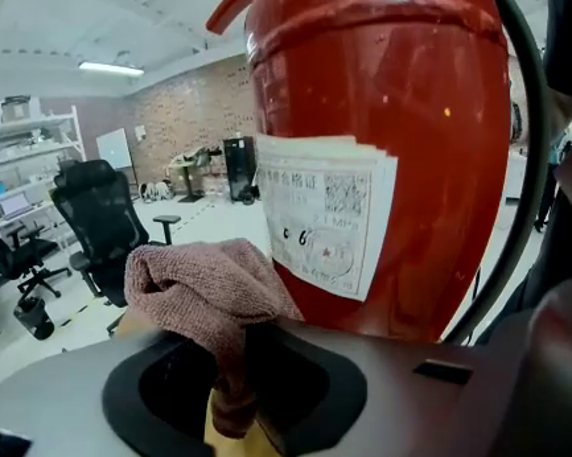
deeper of the spot at pixel (177, 226) and the spot at pixel (227, 145) = spot at pixel (227, 145)
the brownish-pink terry cloth @ (208, 285) camera distance (meters) = 0.08
dist the brownish-pink terry cloth @ (208, 285) to the spot at pixel (227, 145) (meters) = 3.25
depth reading for the spot at pixel (50, 116) (meters) = 1.16
direct distance the spot at pixel (181, 122)–the spot at pixel (50, 116) (meters) = 2.25
farther target (the spot at pixel (181, 122), the spot at pixel (177, 312)) = spot at pixel (181, 122)
spatial distance the spot at pixel (241, 172) to the spot at pixel (177, 226) (meters) = 1.34
the spot at pixel (177, 312) ↔ the spot at pixel (66, 98) distance (meters) = 4.49
